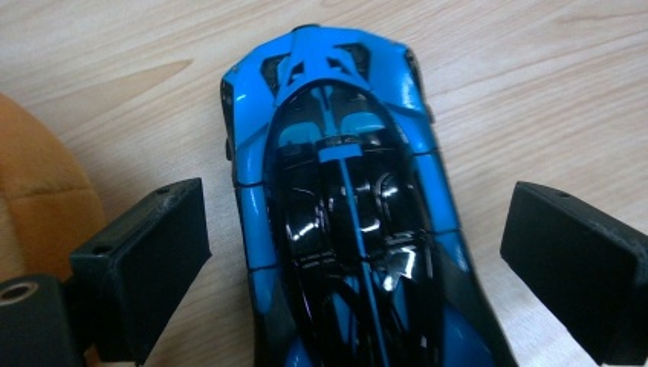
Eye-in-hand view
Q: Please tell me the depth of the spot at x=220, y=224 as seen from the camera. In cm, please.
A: Approximately 12.2 cm.
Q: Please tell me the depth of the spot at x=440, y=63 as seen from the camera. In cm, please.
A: Approximately 14.0 cm.
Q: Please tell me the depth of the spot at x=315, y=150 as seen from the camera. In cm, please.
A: Approximately 8.7 cm.
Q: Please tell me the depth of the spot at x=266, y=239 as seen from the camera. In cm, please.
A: Approximately 8.3 cm.
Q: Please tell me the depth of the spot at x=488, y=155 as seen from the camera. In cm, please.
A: Approximately 12.7 cm.
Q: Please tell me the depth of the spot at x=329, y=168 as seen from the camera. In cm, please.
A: Approximately 8.4 cm.
